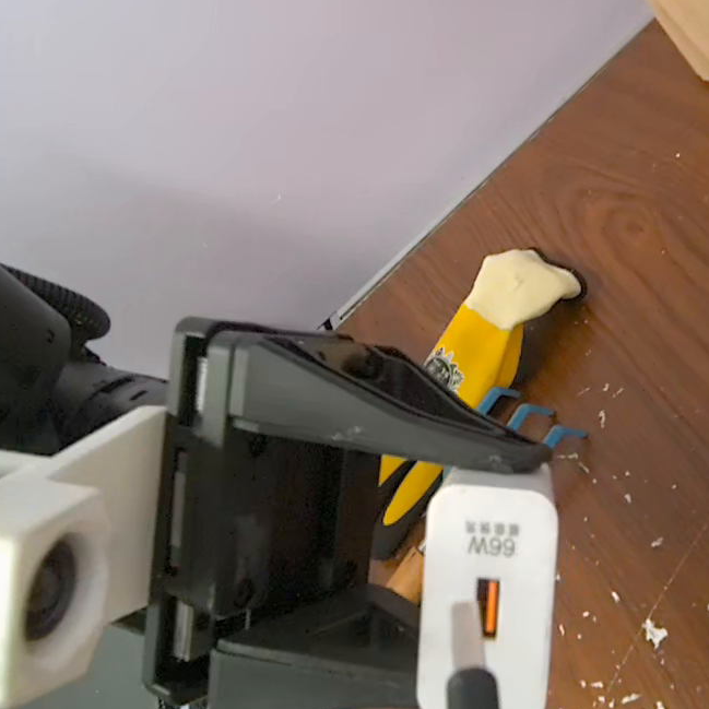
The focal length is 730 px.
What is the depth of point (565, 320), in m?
0.52
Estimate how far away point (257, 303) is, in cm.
77.5
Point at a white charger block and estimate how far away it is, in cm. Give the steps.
Position in the image: (495, 559)
Opposite edges: (423, 593), (553, 600)
Apparent size = sqrt((553 - 423)^2 + (600 - 593)^2) = 130 px
Physical size: about 2.9 cm
Distance = focal length * physical size / apparent size = 730 * 2.9 / 130 = 16.3 cm
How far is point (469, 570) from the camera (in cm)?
16.3
